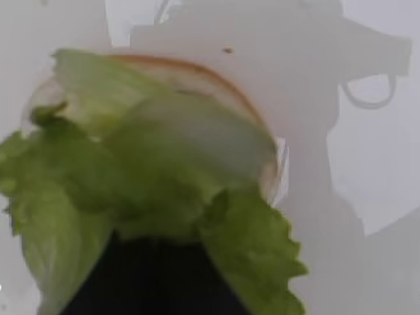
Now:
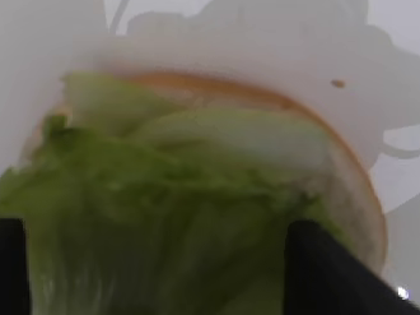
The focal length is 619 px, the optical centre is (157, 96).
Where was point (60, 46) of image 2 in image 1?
[39, 48]
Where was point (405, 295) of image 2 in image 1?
[303, 201]
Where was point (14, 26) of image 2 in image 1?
[6, 37]
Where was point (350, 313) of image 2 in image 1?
on the gripper
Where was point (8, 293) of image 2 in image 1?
on the gripper
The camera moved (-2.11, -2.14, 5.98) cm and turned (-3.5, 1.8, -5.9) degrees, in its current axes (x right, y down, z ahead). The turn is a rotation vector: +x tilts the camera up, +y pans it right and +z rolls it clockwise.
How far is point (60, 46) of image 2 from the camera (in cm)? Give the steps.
Match in image 1: (39, 48)
Lens distortion: small
Without the rotation = (39, 48) rotated by (3.5, -1.8, 5.9) degrees = (25, -4)
Disparity in y = -4 − 46 = -50 px
Pixels from centre = -4 − 96 = -100 px
Depth = (focal length × move down − pixels from centre × move ahead) / disparity = (619 × (-2.14) − (-100) × 5.98) / (-50) = (-1324.66 − (-598)) / (-50) = -726.66 / (-50) = 14.5 cm
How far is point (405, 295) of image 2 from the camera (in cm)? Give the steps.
Match in image 1: (303, 201)
Lens distortion: small
Without the rotation = (303, 201) rotated by (3.5, -1.8, 5.9) degrees = (272, 175)
Disparity in x = 272 − 405 = -133 px
Pixels from centre = 272 − 157 = 115 px
Depth = (focal length × move right − pixels from centre × move ahead) / disparity = (619 × (-2.11) − 115 × 5.98) / (-133) = (-1306.09 − 687.7) / (-133) = -1993.79 / (-133) = 15.0 cm
